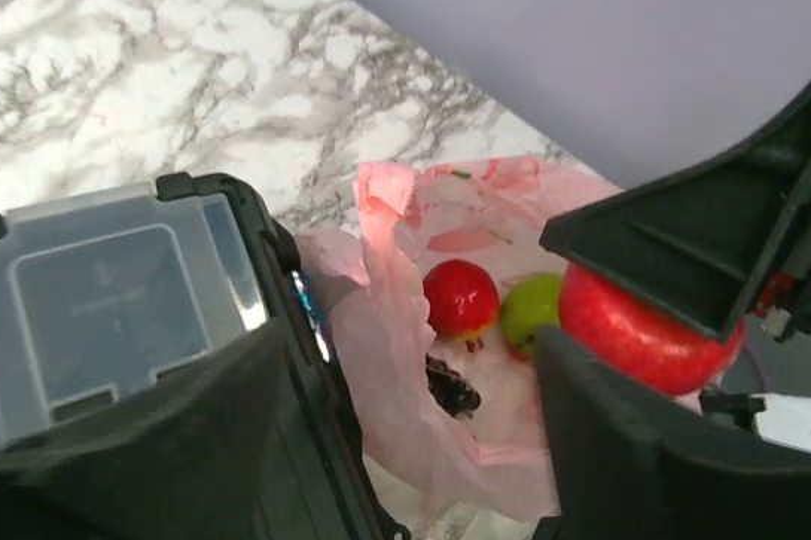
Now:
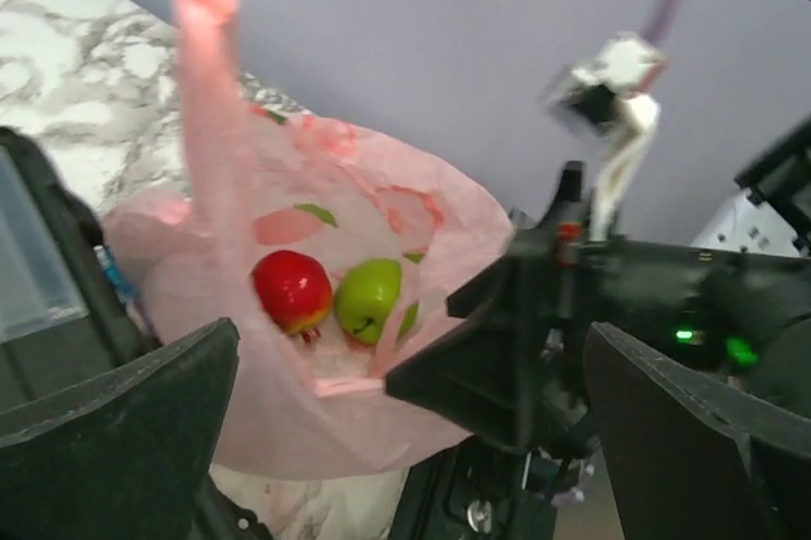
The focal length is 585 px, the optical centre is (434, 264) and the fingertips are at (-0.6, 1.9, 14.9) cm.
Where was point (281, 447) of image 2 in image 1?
[441, 489]
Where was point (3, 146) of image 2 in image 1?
[226, 194]
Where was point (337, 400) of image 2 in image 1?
[495, 470]
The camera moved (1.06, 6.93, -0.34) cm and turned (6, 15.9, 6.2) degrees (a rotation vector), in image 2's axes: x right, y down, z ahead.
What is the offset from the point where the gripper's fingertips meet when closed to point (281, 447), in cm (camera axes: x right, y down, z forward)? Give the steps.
Same point in image 1: (441, 489)
Lens distortion: small
Without the rotation = (441, 489) rotated by (-6, -15.9, -6.2) degrees = (302, 578)
Parallax in y = 578 − 447 = 131 px
Pixels from centre = 578 − 264 = 314 px
Depth = (focal length × move down − pixels from centre × move ahead) / parallax = (585 × 6.93 − 314 × (-0.34)) / 131 = (4054.05 − (-106.76)) / 131 = 4160.81 / 131 = 31.8 cm
Right of the camera = (x − centre x) × depth / focal length = (281 − 434) × 31.8 / 585 = -8.3 cm
Down from the camera = (y − centre y) × depth / focal length = (447 − 264) × 31.8 / 585 = 9.9 cm
Offset = (right, down, depth) − fingertips = (-8.3, 9.9, 31.8) − (-0.6, 1.9, 14.9) = (-7.7, 8.0, 16.9) cm
Would the fingertips close on that exact spot? no
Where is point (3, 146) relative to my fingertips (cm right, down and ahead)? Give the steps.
Same point in image 1: (226, 194)
Lens distortion: small
Without the rotation = (226, 194) rotated by (-6, -15.9, -6.2) degrees = (15, 286)
Parallax in y = 286 − 146 = 140 px
Pixels from centre = 286 − 264 = 22 px
Depth = (focal length × move down − pixels from centre × move ahead) / parallax = (585 × 6.93 − 22 × (-0.34)) / 140 = (4054.05 − (-7.48)) / 140 = 4061.53 / 140 = 29.0 cm
Right of the camera ≈ -21.7 cm
Down from the camera ≈ -5.9 cm
Offset = (right, down, depth) − fingertips = (-21.7, -5.9, 29.0) − (-0.6, 1.9, 14.9) = (-21.1, -7.8, 14.1) cm
Would the fingertips close on that exact spot? no
